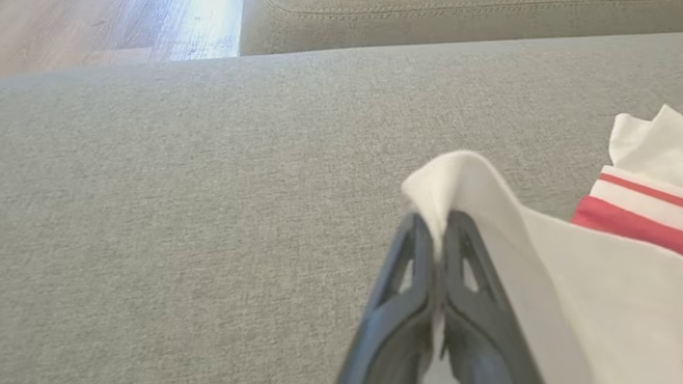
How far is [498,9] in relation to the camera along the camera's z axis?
0.521 m

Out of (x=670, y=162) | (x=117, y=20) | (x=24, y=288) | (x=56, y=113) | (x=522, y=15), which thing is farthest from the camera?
(x=117, y=20)

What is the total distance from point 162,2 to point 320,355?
55.70 inches

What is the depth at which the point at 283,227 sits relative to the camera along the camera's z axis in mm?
230

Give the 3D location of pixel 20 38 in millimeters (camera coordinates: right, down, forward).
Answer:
(-724, -351, 1273)

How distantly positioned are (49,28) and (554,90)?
133.0 cm

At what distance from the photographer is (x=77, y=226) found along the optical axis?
24.7cm

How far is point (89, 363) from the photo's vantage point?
0.635 feet

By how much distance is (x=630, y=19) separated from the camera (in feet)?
1.732

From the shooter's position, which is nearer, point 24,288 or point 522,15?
point 24,288

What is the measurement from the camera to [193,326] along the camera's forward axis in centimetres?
19.9

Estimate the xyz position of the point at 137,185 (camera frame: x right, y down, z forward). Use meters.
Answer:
(-0.097, -0.003, 0.265)

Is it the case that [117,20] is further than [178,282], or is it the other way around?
[117,20]

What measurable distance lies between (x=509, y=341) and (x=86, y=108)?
12.78 inches

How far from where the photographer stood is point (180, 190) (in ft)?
0.843

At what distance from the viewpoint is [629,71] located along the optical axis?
315 mm

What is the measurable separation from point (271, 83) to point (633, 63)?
0.249 metres

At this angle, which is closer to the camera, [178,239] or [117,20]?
[178,239]

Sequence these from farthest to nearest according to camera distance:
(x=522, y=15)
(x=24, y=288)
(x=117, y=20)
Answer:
1. (x=117, y=20)
2. (x=522, y=15)
3. (x=24, y=288)

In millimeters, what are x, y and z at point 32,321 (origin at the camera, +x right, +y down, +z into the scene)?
(-114, 48, 211)

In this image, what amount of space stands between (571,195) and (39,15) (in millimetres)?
1487

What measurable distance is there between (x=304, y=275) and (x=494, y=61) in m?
0.218

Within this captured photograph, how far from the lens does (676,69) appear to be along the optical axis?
0.312 metres
